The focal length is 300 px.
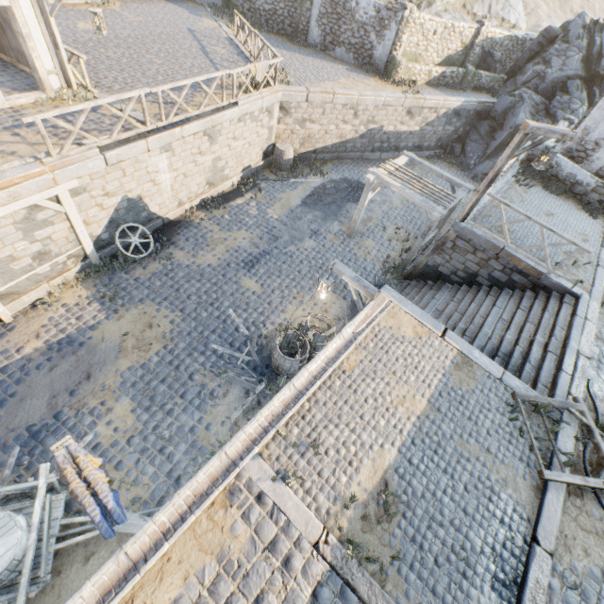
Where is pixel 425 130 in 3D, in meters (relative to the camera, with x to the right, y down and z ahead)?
(7.74, -10.76, 18.97)

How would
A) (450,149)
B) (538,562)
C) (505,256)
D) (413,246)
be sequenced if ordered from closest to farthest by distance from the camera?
(538,562) → (505,256) → (413,246) → (450,149)

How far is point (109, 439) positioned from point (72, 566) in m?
2.28

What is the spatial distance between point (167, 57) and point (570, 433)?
64.0 feet

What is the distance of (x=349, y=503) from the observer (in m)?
4.42

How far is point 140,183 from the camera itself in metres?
10.0

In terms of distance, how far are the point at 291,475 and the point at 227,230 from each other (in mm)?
10051

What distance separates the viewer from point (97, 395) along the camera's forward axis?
7660mm

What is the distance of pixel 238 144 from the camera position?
13.3 meters

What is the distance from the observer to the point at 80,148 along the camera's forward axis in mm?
8039

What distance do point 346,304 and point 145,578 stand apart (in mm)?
8903

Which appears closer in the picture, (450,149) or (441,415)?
(441,415)

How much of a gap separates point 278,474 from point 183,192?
11.0 metres

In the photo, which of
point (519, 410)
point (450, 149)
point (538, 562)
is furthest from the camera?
point (450, 149)

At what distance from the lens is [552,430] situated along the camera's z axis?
5.49m

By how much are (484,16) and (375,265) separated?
2517cm

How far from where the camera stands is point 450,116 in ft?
62.0

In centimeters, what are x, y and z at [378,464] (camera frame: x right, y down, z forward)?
(123, 260, 482)

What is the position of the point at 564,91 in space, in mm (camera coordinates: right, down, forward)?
(15176, -12179, 17438)

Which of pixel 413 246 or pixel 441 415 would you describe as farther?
pixel 413 246

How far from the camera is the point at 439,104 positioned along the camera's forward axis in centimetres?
1777

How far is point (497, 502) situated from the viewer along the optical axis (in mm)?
4809

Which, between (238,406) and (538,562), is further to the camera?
(238,406)
